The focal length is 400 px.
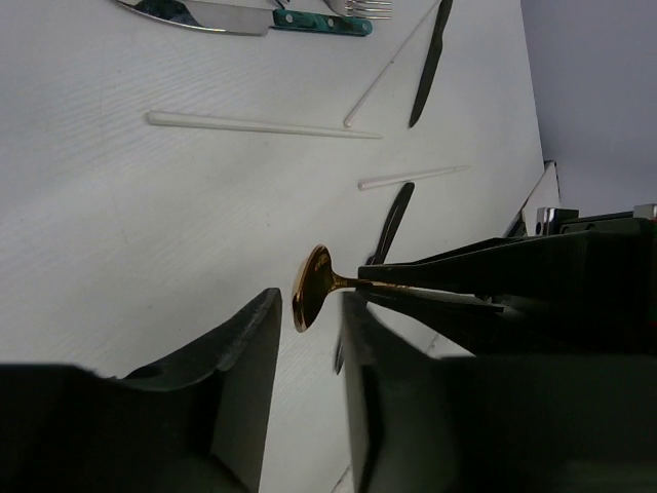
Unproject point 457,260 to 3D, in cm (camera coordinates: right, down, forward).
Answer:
(5.3, 0.3, 16.1)

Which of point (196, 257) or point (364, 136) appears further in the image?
point (364, 136)

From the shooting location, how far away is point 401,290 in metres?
0.19

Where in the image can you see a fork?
[361, 9]

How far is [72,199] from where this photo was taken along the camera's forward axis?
218 millimetres

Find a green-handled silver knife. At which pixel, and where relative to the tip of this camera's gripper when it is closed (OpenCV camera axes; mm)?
(236, 17), offset (-56, -181, 128)

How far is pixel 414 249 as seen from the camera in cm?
45.8

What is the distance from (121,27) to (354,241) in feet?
0.81

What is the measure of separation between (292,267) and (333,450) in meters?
0.19

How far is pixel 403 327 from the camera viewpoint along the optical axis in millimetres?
457

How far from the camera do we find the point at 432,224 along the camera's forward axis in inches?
18.97

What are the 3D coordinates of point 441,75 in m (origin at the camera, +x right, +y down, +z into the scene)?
(0.140, -0.211, 0.474)

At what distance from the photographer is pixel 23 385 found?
0.109ft

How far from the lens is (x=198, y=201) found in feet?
0.89

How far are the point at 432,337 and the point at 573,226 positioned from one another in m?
0.36

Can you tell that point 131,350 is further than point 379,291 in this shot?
Yes

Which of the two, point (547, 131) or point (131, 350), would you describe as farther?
point (547, 131)

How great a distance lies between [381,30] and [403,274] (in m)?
0.31

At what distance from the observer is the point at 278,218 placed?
0.32 meters
